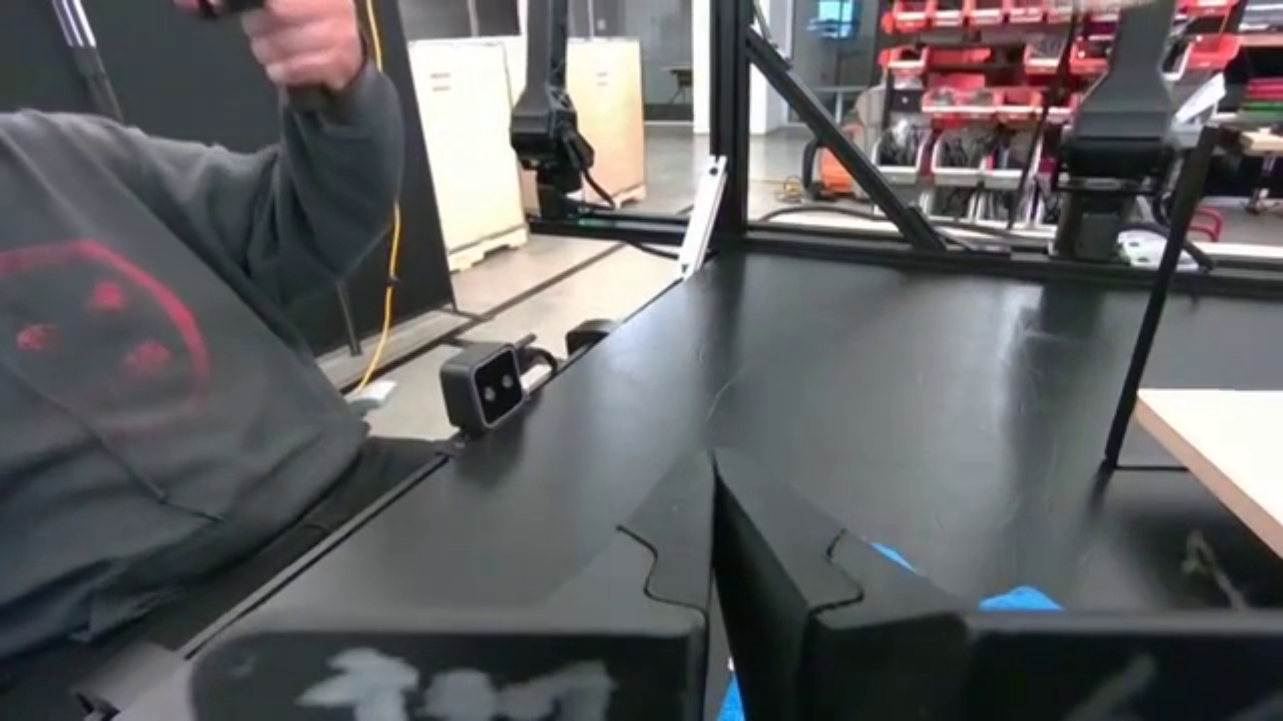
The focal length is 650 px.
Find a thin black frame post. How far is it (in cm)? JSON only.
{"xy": [907, 217], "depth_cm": 65.4}
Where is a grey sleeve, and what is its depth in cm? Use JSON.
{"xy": [287, 207], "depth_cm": 56.0}
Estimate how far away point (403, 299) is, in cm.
264.8
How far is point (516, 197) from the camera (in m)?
3.47
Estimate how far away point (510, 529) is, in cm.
33.1
